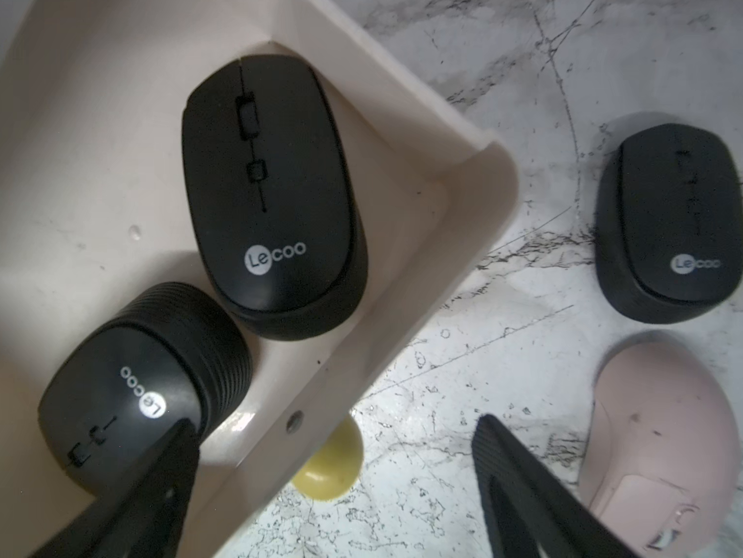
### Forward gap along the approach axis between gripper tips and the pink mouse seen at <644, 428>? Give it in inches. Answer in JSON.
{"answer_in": 2.1}

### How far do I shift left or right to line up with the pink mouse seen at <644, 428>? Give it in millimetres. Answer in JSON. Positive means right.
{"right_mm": 160}

